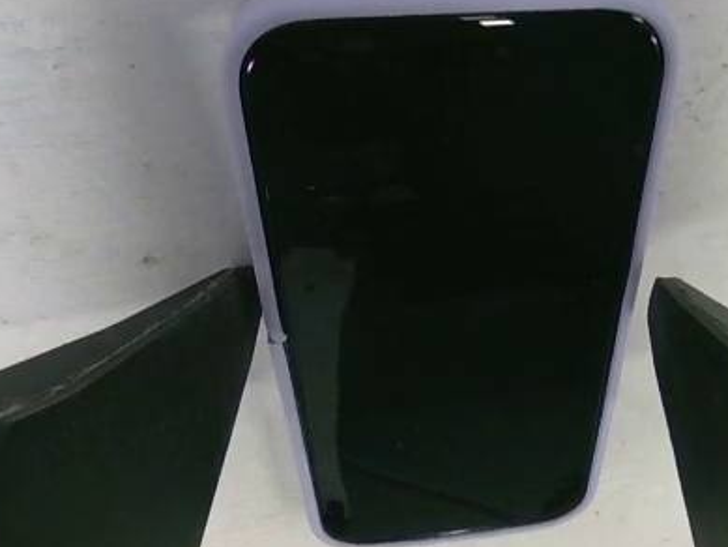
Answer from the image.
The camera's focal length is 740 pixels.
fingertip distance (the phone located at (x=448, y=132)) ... 3.8 centimeters
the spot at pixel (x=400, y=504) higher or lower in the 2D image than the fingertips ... lower
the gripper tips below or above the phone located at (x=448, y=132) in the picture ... below
